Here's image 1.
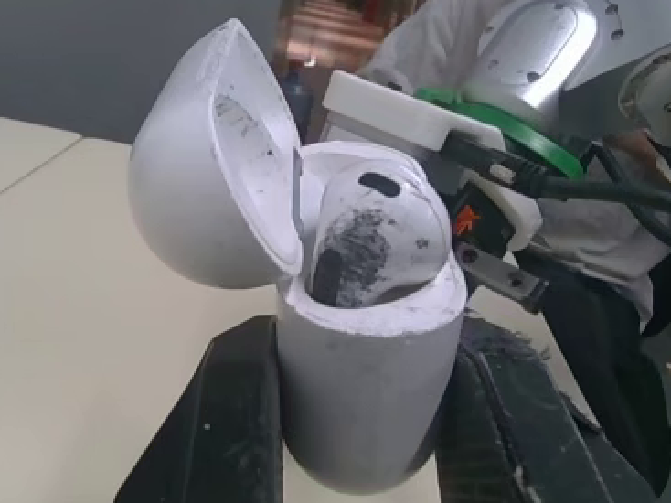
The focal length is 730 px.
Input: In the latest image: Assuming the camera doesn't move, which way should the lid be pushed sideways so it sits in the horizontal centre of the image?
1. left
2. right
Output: 2
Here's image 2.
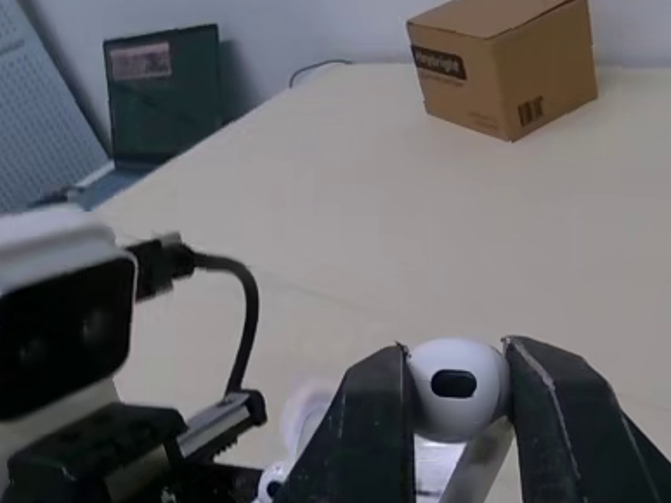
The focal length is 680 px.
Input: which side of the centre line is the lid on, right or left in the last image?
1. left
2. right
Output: 2
